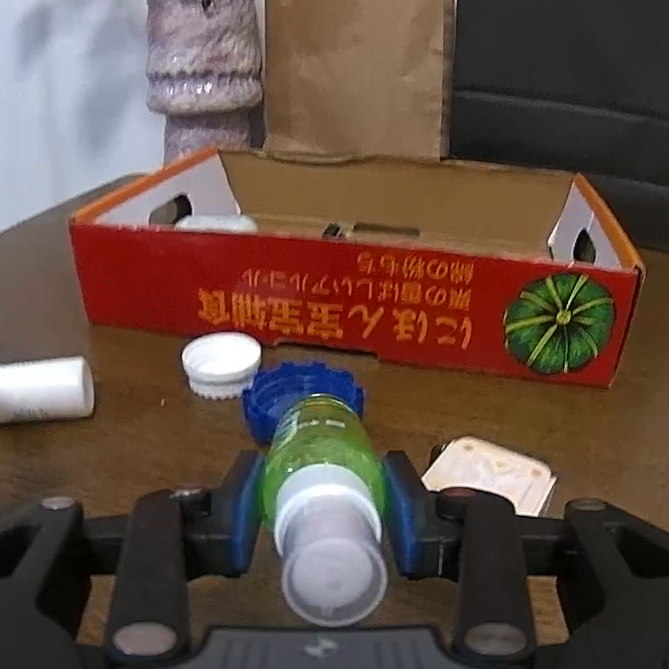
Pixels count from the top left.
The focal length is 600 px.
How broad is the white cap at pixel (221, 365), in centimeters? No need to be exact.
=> Probably around 4 centimeters.
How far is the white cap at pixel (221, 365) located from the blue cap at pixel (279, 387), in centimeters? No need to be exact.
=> Close to 5 centimeters.
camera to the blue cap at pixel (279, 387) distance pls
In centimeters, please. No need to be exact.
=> Around 26 centimeters.
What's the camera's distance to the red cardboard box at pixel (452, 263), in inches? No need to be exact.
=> The depth is 11 inches.
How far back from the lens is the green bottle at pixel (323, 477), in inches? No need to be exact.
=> 5 inches, roughly.
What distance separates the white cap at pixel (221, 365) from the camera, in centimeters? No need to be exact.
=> Close to 29 centimeters.
